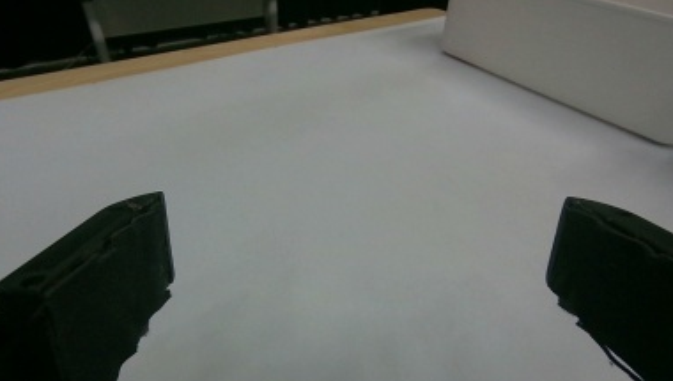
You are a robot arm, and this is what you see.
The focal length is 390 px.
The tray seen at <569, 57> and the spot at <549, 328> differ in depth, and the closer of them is the spot at <549, 328>.
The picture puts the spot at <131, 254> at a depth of 0.072 m.
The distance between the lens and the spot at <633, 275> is 0.070 m.
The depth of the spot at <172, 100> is 0.338 m.
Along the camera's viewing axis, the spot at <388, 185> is 0.268 m out.
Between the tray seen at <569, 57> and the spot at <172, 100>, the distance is 0.365 m.
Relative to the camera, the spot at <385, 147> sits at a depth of 0.304 m.
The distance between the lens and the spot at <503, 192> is 0.272 m.
